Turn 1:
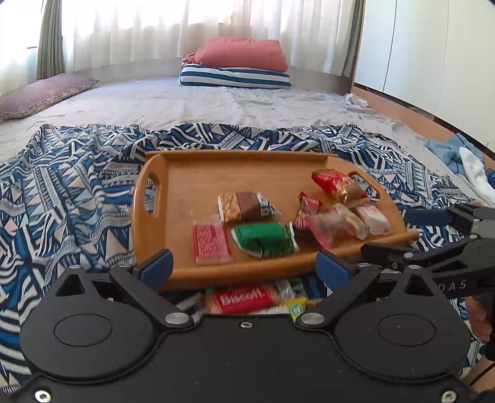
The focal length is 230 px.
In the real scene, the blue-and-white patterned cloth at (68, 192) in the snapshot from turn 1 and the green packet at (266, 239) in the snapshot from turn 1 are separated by 285 millimeters, point to point.
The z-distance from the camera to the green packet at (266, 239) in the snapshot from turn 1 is 220 millimeters.
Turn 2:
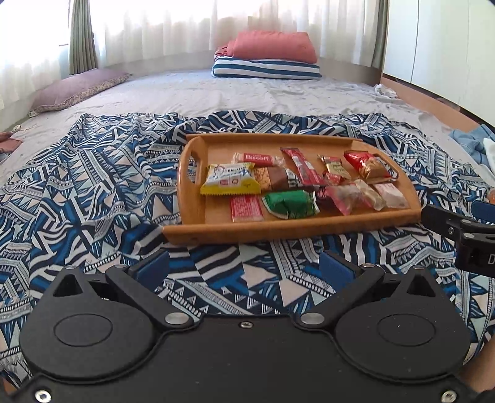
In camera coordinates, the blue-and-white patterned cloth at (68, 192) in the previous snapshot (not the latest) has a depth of 263 millimeters.
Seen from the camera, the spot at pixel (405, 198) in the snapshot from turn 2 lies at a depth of 296 millimeters.
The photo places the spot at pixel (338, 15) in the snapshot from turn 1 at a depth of 1252 millimeters.
